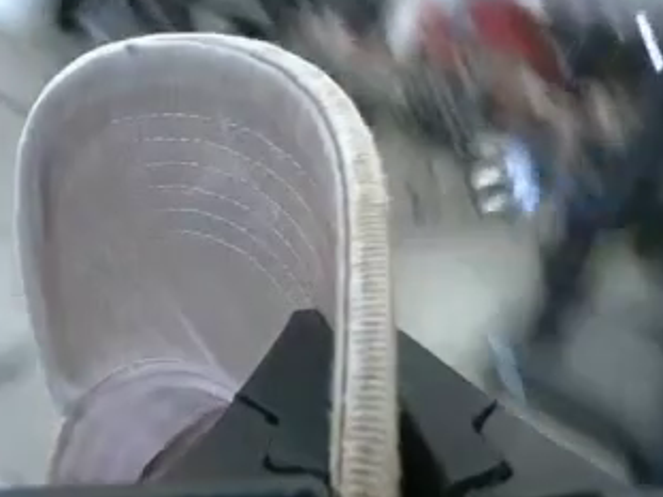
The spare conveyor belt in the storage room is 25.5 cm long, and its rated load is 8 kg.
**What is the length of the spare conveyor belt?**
The spare conveyor belt is 25.5 cm long.

**What's the depth to the point at (357, 173)? [m] Format: JSON**
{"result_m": 0.10}

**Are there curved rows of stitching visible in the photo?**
Yes, there are.

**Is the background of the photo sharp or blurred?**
The background is heavily blurred.

**Work out how far the point at (163, 310) is from the camera's viewpoint. [m] Format: JSON**
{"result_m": 0.17}

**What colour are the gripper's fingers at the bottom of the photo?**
The gripper's fingers are dark grey to black.

**I want to know how far the tan hat at (178, 220) is from the camera. [m] Format: JSON**
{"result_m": 0.16}

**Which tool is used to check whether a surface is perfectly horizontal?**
A spirit level.

